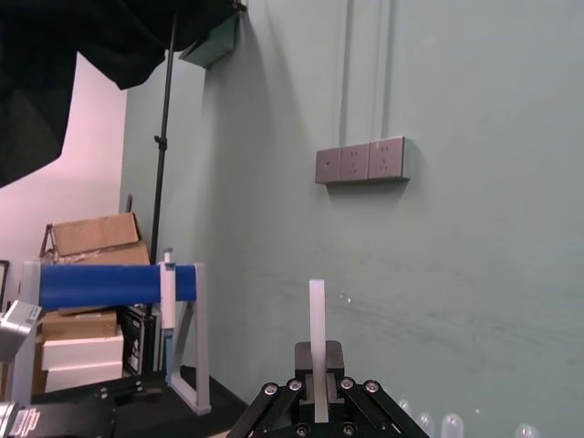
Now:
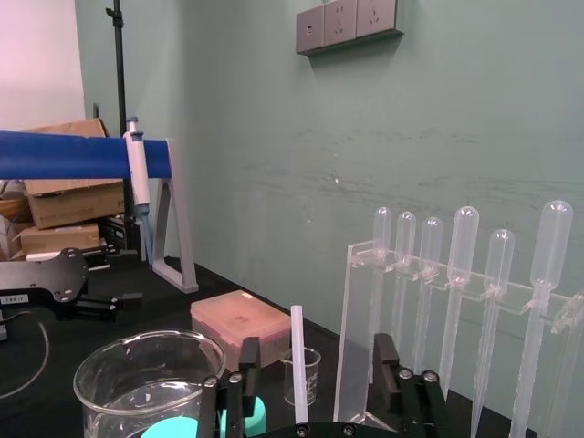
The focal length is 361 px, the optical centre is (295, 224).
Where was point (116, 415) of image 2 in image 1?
out of view
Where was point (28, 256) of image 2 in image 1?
[47, 343]
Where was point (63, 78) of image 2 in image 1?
[105, 172]
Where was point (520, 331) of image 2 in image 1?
out of view
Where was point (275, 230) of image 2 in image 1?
[288, 339]
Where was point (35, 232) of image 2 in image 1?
[56, 318]
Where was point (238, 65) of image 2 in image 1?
[263, 183]
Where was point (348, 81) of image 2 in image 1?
[360, 212]
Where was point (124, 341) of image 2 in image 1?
out of view
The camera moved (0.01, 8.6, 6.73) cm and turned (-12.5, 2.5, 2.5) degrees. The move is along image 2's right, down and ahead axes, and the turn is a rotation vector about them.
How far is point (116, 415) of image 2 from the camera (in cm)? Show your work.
Match in image 1: out of view, so can't triangulate
Estimated depth: about 19.4 cm
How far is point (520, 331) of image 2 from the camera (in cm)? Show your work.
Match in image 1: out of view, so can't triangulate
Estimated depth: about 57.5 cm
